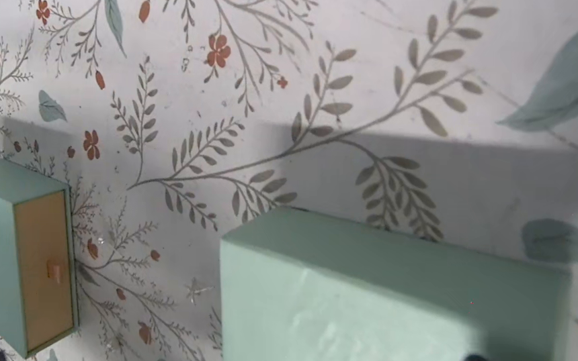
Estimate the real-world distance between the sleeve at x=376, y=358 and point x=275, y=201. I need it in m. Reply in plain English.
A straight line from the sleeve at x=376, y=358 to point x=275, y=201 would be 0.069 metres long.
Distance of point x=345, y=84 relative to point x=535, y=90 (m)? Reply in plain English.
The 3D distance between point x=535, y=90 and point x=345, y=84 comes to 0.053 metres.
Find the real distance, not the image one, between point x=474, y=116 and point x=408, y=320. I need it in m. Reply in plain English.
distance from point x=474, y=116 to point x=408, y=320 is roughly 0.056 metres
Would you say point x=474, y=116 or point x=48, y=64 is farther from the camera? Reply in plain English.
Of point x=474, y=116 and point x=48, y=64, the more remote from the camera is point x=48, y=64.
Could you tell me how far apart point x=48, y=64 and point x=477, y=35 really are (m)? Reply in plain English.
From point x=48, y=64 to point x=477, y=35 it is 0.230 metres.
